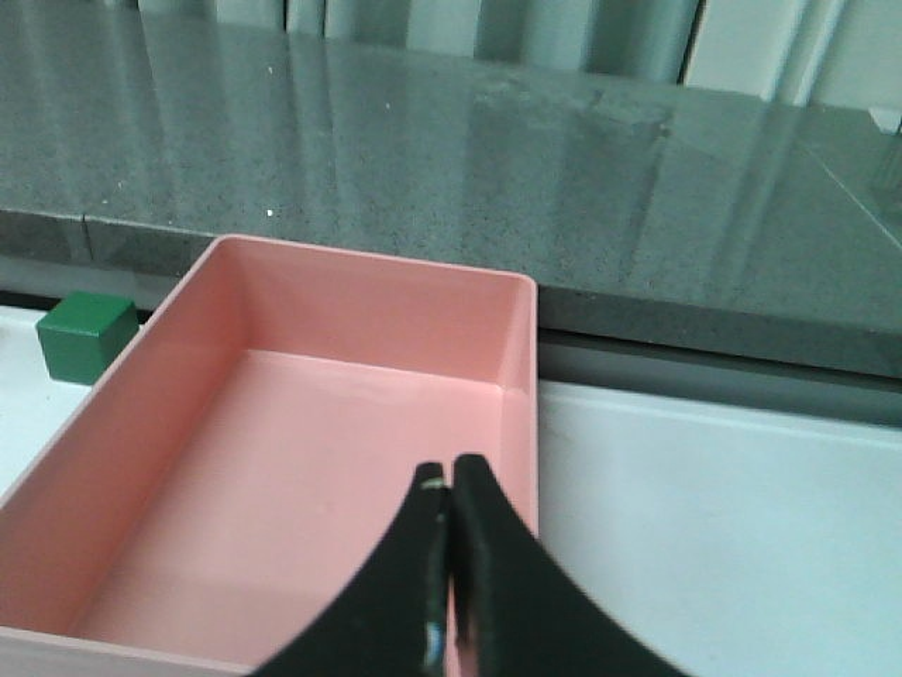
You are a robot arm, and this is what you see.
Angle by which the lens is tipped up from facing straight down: 55 degrees
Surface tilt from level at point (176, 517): 1 degree
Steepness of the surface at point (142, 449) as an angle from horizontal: 85 degrees
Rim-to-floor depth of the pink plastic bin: 9 centimeters
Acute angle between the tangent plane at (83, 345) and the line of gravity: 1 degree
